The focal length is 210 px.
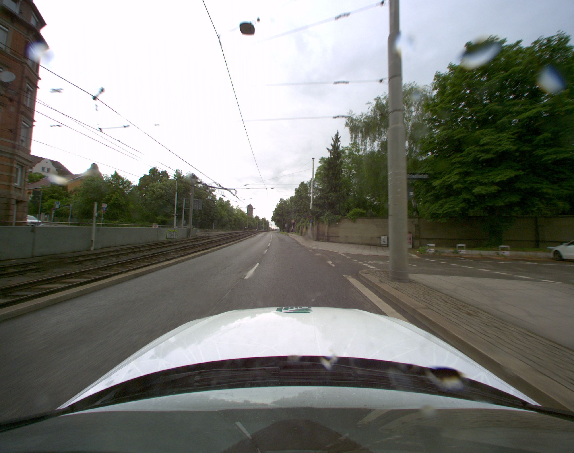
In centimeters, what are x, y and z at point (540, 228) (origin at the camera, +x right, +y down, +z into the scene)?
(2009, 29, 1732)

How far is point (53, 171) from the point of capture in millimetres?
79096

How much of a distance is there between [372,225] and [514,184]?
1066 centimetres

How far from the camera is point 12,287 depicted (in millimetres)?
5790

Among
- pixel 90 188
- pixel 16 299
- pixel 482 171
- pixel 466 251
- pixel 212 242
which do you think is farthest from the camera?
pixel 90 188

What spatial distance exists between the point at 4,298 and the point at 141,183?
68.4 meters

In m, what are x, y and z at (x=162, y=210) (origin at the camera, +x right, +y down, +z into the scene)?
(-27.24, -3.12, 45.50)

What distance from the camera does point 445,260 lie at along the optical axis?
10937mm

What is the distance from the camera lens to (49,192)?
48.4 metres

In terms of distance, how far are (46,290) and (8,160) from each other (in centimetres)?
2010

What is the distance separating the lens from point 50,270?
26.3ft

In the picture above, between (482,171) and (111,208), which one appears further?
(111,208)

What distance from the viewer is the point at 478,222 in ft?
62.1

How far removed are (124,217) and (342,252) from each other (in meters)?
44.1

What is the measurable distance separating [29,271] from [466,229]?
27.5 meters

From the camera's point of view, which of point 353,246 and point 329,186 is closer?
point 353,246

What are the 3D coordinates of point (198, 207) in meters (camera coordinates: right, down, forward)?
(-20.73, -3.91, 47.90)

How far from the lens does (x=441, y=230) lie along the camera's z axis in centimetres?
1991

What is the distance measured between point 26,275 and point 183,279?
5.63 m

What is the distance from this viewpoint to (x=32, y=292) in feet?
18.5

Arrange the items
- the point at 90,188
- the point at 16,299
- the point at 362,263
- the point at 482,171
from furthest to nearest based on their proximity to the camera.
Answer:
the point at 90,188
the point at 482,171
the point at 362,263
the point at 16,299

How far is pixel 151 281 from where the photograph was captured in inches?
245

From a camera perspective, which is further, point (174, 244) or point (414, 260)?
point (174, 244)
